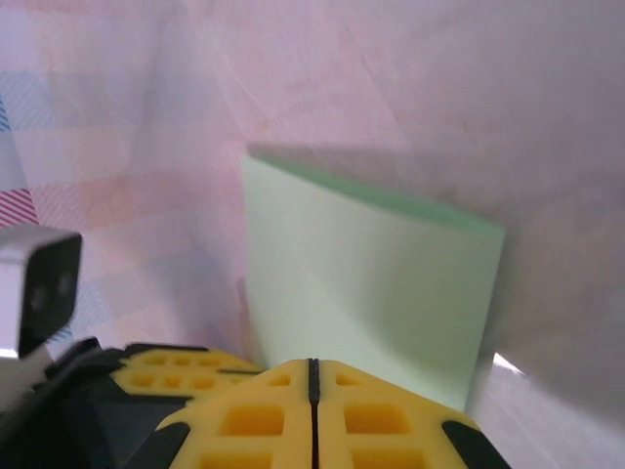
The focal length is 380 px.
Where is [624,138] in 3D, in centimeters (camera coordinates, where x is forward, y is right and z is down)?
(6.4, 5.3, -1.6)

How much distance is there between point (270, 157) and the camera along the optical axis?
0.436ft

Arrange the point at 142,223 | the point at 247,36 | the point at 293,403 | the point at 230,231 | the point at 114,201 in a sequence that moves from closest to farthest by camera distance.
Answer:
1. the point at 293,403
2. the point at 247,36
3. the point at 230,231
4. the point at 142,223
5. the point at 114,201

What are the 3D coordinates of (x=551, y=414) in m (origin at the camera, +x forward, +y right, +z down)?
(0.085, 0.054, 0.040)

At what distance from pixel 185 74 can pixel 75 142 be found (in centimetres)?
20.3

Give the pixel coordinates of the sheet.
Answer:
(361,283)

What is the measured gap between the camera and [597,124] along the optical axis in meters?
0.066

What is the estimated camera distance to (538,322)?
8.2cm

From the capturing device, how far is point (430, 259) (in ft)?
0.318

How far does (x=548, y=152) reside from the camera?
7.2cm

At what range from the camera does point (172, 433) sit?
60 mm

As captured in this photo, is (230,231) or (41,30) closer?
(230,231)

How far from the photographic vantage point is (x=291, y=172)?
0.417 ft

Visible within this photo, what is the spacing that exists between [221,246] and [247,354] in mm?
53

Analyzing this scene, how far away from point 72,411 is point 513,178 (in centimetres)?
16.2

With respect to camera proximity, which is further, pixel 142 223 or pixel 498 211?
pixel 142 223

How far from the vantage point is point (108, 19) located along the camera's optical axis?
20.1cm
